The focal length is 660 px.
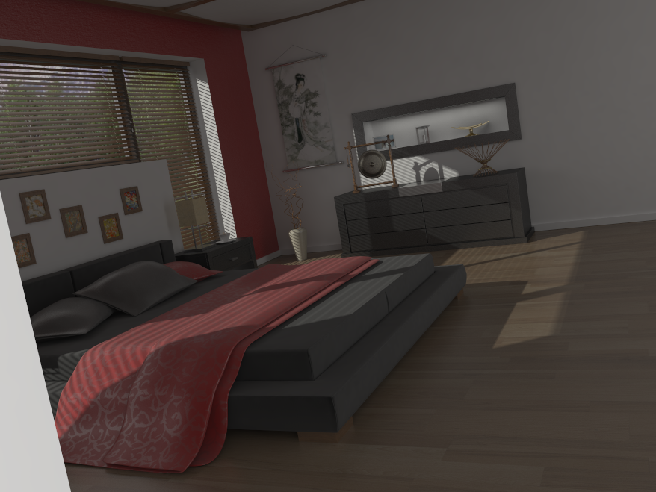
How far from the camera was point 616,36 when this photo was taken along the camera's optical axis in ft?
18.5

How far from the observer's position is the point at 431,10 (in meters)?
6.18

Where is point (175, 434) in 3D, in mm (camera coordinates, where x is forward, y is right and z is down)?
(2501, -577, 714)

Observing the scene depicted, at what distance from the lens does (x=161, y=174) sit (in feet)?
17.8

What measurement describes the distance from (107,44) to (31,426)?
544 cm

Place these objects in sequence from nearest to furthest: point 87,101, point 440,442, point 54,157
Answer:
point 440,442, point 54,157, point 87,101

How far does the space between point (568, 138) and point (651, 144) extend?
672 millimetres

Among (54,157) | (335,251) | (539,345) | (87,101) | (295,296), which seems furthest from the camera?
(335,251)

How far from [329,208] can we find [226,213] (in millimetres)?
1116

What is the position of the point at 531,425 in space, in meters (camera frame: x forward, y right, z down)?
(2.31, 0.71, 0.62)

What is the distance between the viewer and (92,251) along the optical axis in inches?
184

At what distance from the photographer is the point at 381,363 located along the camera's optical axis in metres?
2.81

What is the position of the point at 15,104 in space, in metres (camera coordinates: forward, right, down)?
(4.51, -2.14, -0.97)

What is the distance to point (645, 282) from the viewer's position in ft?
12.7

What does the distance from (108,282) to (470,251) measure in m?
3.13

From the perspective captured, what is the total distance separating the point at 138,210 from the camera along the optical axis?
202 inches

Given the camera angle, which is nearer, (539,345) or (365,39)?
(539,345)

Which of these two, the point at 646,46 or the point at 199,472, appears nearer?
the point at 199,472

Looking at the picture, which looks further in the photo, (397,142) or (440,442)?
(397,142)

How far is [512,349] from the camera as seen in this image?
10.2 ft

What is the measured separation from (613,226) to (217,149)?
3.70m

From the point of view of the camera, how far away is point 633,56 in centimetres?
560

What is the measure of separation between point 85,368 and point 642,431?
224 cm
